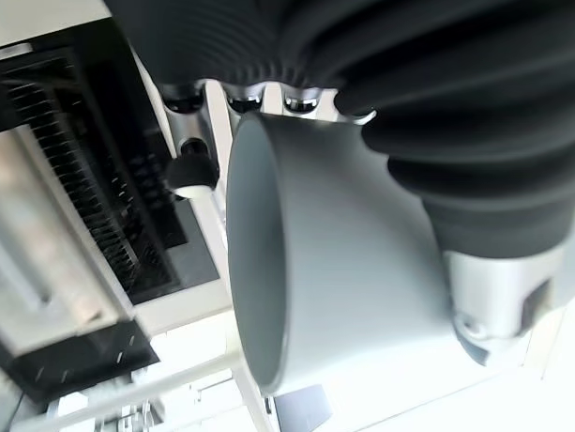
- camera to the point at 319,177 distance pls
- That's 0.079 meters.
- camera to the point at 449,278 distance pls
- That's 0.078 meters.
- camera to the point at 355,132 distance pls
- That's 0.091 meters.
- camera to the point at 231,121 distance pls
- That's 0.130 meters.
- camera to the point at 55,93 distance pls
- That's 0.564 meters.
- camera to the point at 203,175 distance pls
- That's 0.116 meters.
